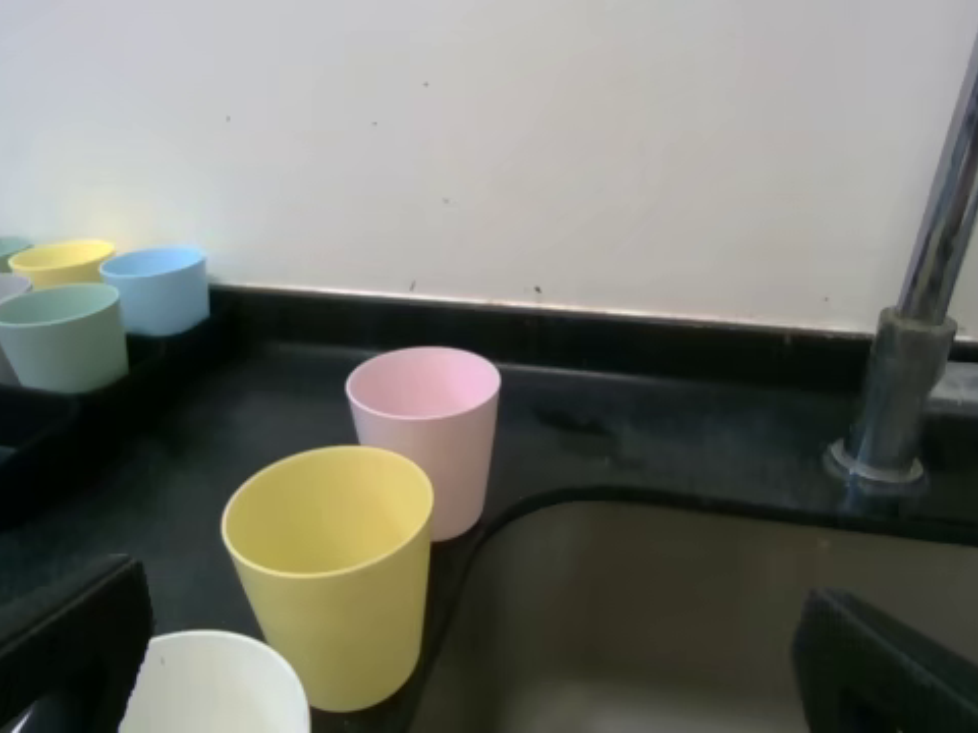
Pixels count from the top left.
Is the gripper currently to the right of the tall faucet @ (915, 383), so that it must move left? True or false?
False

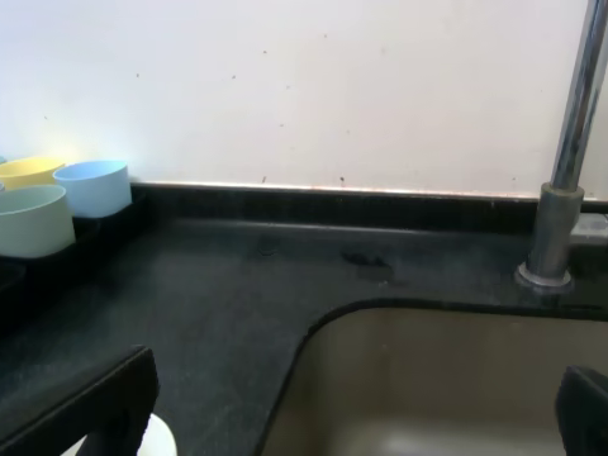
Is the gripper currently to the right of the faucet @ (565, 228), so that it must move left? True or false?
False

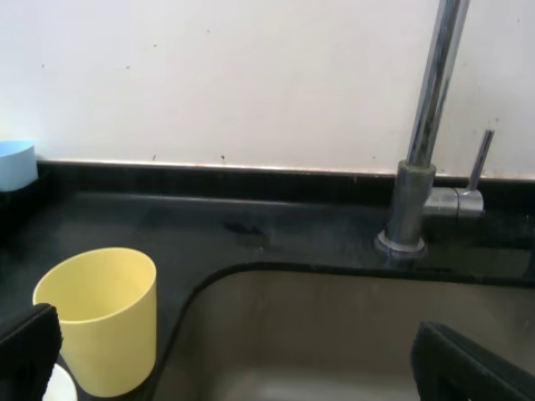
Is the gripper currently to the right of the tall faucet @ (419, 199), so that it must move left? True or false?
False

